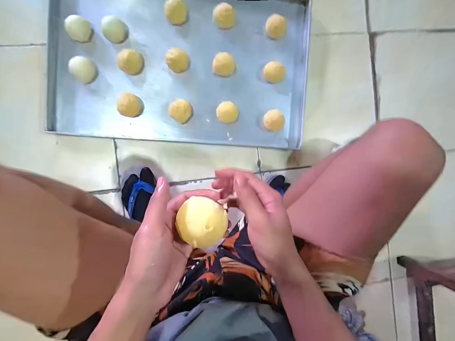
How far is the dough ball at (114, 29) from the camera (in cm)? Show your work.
Endpoints: (114, 16), (114, 43)
Real size ~ 7.5 cm
Apparent size = 43 - 16 = 27 px
Focal length ~ 220 px
Distance = focal length * real size / apparent size = 220 * 7.5 / 27 = 61.1 cm
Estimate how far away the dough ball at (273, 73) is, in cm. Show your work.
Endpoints: (262, 72), (285, 72)
Real size ~ 6.8 cm
Apparent size = 285 - 262 = 23 px
Distance = focal length * real size / apparent size = 220 * 6.8 / 23 = 65.0 cm
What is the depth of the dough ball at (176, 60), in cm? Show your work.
Endpoints: (177, 47), (177, 73)
Real size ~ 7.1 cm
Apparent size = 73 - 47 = 26 px
Distance = focal length * real size / apparent size = 220 * 7.1 / 26 = 60.1 cm
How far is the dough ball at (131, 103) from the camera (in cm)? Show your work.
Endpoints: (116, 105), (143, 105)
Real size ~ 7.3 cm
Apparent size = 143 - 116 = 27 px
Distance = focal length * real size / apparent size = 220 * 7.3 / 27 = 59.5 cm
